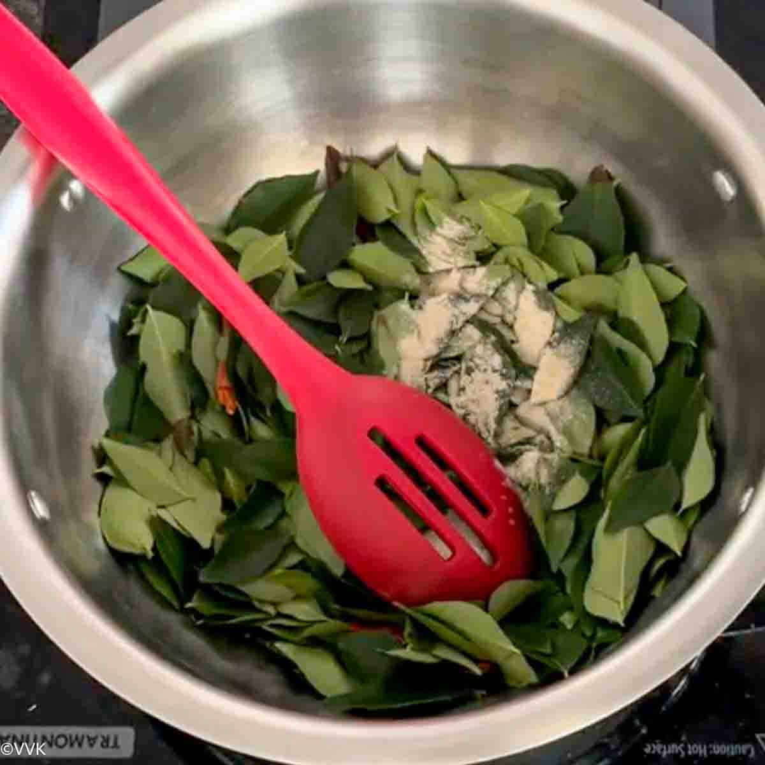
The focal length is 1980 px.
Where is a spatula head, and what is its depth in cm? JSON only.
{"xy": [410, 496], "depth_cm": 63.0}
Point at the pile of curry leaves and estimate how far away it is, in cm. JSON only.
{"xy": [330, 295], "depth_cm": 67.6}
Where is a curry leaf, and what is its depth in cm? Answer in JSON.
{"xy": [164, 364], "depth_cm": 66.3}
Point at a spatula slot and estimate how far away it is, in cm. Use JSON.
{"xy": [431, 498], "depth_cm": 65.2}
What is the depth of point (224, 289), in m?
0.624
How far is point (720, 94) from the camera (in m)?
0.626
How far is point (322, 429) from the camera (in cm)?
63.4
